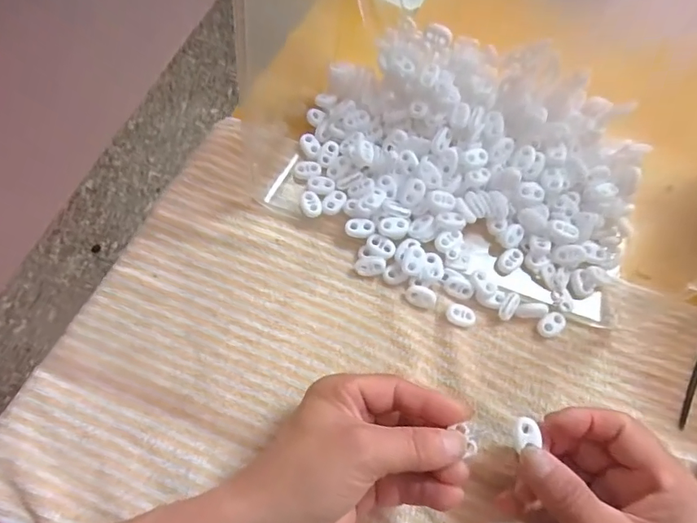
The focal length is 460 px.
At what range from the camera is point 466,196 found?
360 mm

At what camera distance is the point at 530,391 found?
0.33 m

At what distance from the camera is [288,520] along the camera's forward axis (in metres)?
0.22

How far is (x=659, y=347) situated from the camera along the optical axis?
349mm

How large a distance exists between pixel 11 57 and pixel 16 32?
65 millimetres

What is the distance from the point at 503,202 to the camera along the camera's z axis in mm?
360

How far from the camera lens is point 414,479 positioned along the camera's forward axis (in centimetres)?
26.8

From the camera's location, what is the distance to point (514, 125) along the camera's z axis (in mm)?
368

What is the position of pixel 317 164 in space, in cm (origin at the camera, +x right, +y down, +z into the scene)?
(-2.6, -7.8, 37.2)

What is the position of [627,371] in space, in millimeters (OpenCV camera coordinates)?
(200, 79, 345)

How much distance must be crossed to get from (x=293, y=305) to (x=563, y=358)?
199 mm

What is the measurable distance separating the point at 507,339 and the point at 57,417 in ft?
1.03

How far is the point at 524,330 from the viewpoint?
34.9 cm

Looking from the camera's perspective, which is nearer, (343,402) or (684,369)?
(343,402)

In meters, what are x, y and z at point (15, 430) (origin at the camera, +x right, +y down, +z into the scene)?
(-0.215, 0.109, 0.287)

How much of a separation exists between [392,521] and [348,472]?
9.0cm

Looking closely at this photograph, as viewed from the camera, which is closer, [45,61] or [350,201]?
[350,201]

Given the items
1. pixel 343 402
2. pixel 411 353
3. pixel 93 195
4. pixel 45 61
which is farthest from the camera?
pixel 45 61

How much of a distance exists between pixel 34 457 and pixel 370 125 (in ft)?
1.09

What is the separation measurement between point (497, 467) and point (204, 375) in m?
0.20

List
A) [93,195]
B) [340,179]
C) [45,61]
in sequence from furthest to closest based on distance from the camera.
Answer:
[45,61] > [93,195] > [340,179]

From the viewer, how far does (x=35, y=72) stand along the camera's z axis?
1.08 meters

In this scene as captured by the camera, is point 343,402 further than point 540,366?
No
